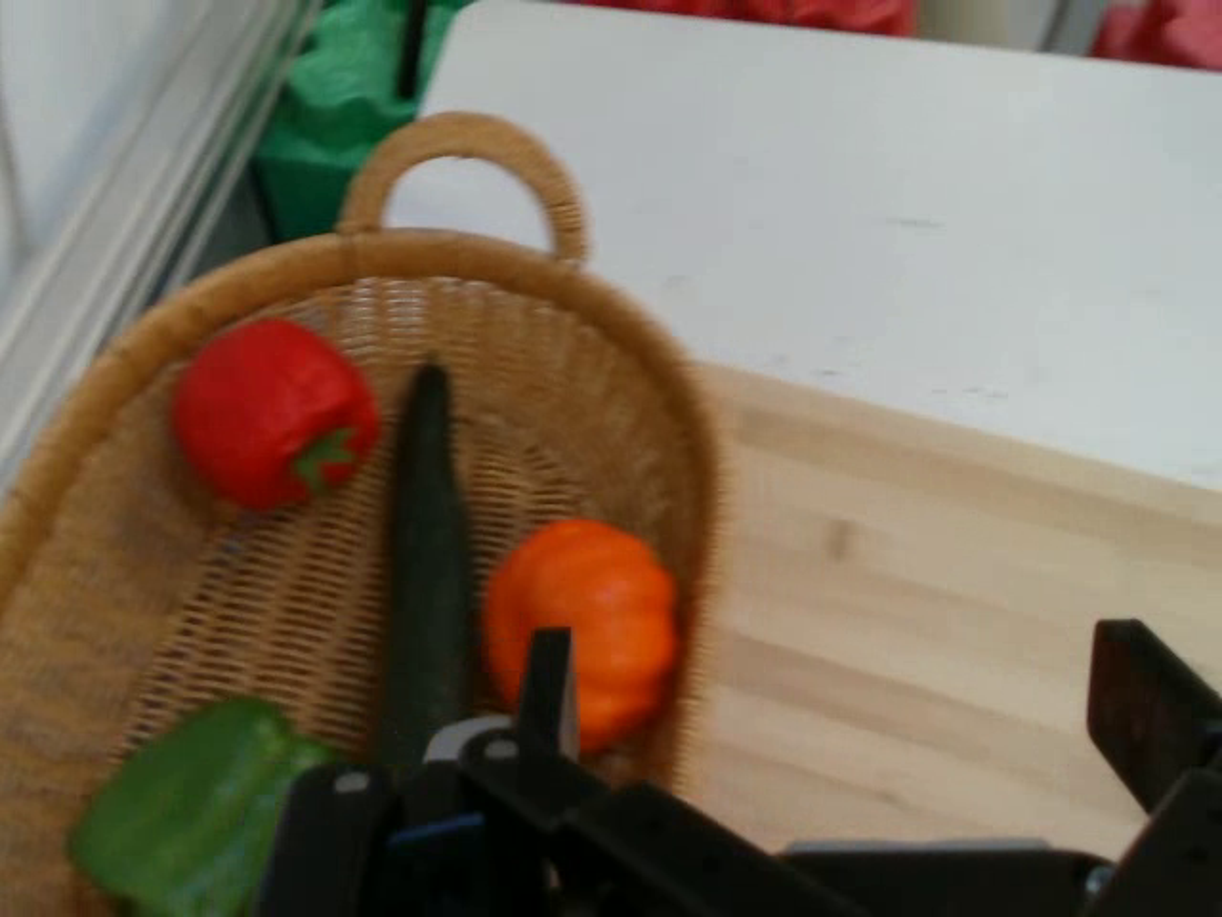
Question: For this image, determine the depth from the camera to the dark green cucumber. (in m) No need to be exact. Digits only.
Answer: 0.42

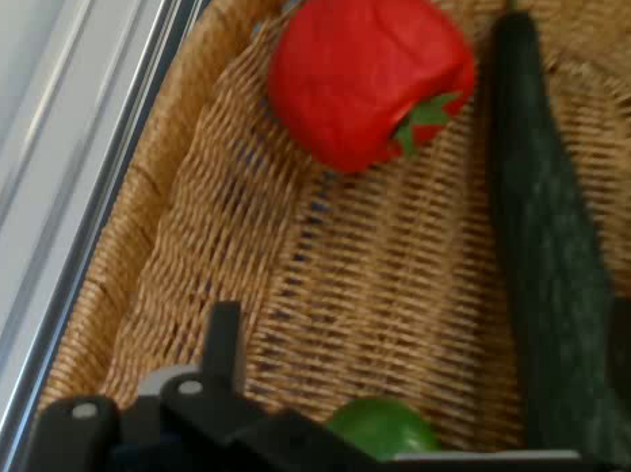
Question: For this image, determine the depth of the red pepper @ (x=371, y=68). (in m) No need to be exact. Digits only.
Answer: 0.29

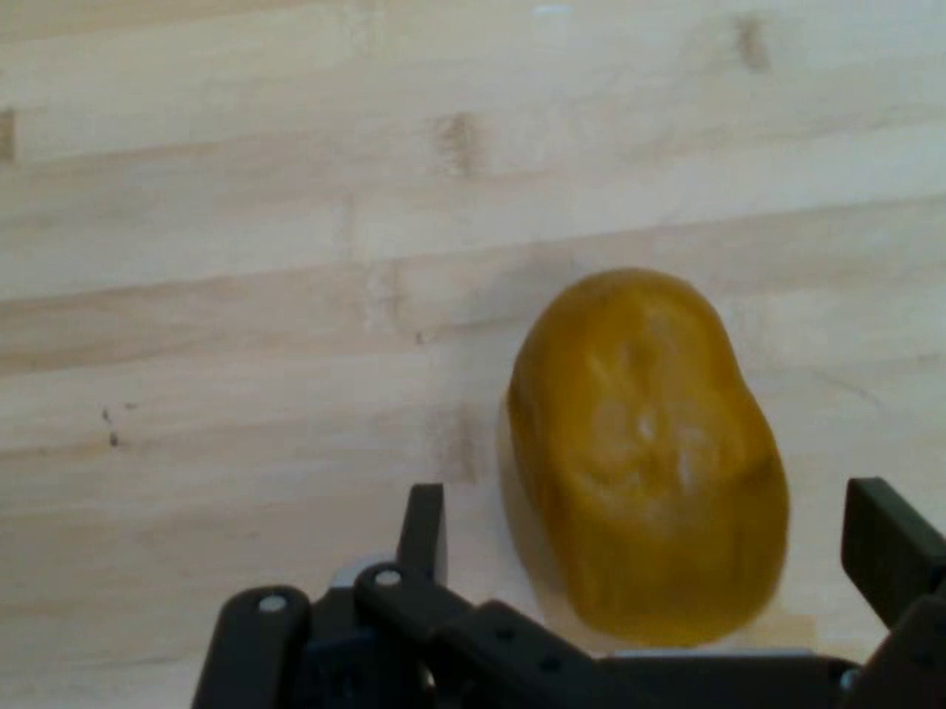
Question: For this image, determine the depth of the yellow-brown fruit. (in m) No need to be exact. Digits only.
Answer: 0.20

